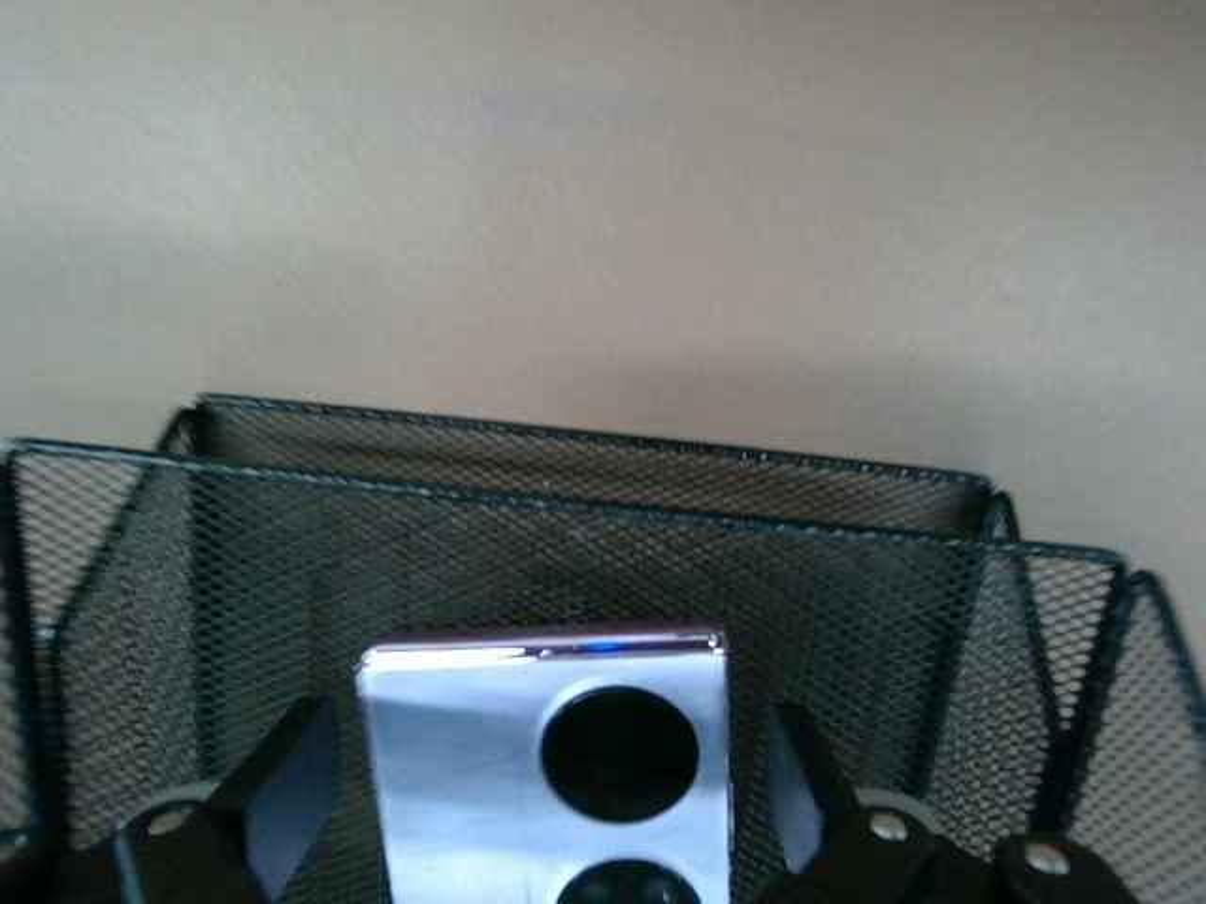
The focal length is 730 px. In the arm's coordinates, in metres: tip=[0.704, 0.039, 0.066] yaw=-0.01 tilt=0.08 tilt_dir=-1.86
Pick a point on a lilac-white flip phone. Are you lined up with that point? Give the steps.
Lilac-white flip phone: at (556, 763)
Where the gripper would land: (559, 720)
Error right in the image ≈ 0.001 m
Error up in the image ≈ 0.001 m
Image right, in the arm's axes = (cos(yaw), sin(yaw)) = (cos(-0.01), sin(-0.01)) = (1.000, -0.010)
Image up, in the arm's axes = (-sin(yaw), cos(yaw)) = (0.010, 1.000)
Move = error right * image right + error up * image up = 0.001 * (1.000, -0.010) + 0.001 * (0.010, 1.000) = (0.001, 0.001) m
New position = tip + move = (0.704, 0.039) + (0.001, 0.001) = (0.705, 0.040) m
Length of the move = sqrt(0.001^2 + 0.001^2) = 0.001 m
Lined up (within 0.02 m)? 0.001 < 0.02, so yes
